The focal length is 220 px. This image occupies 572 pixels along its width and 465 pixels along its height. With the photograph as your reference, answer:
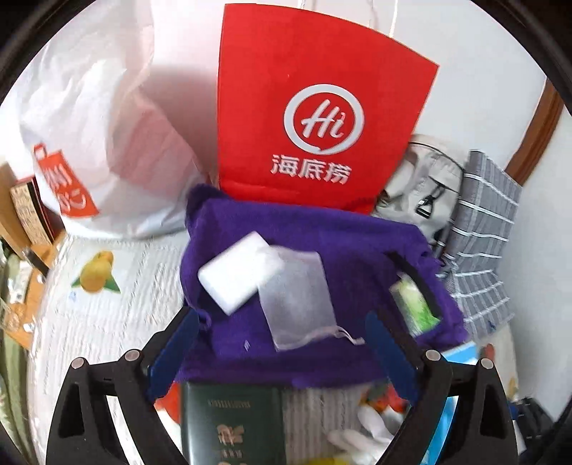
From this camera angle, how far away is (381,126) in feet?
0.657

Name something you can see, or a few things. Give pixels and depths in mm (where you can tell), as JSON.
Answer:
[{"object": "mesh pouch", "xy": [297, 297]}, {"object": "purple towel", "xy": [322, 236], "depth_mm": 302}, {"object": "white sponge", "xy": [236, 270], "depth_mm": 211}, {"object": "dark green booklet", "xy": [232, 419], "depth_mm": 118}, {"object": "white plastic bag", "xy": [100, 118]}, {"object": "red bag", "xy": [315, 107], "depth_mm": 187}]

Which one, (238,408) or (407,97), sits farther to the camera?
(407,97)

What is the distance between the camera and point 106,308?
0.628 feet

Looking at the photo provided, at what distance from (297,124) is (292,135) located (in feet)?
0.046

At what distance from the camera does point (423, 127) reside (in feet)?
0.992

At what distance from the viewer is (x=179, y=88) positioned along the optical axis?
231 millimetres

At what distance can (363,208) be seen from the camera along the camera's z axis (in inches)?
12.06

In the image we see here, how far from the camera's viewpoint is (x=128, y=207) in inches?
7.39

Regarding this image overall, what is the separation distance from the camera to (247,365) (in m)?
0.190

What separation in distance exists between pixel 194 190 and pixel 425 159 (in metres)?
0.323

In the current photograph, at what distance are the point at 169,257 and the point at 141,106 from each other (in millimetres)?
179

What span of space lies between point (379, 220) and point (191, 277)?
10.51 inches

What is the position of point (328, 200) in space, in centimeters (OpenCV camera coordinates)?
(6.2, -6.5, 29.1)

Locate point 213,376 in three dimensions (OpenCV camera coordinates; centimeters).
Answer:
(-5.7, 10.5, 15.3)

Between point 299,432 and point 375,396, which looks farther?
point 375,396

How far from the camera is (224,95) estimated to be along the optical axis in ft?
0.572
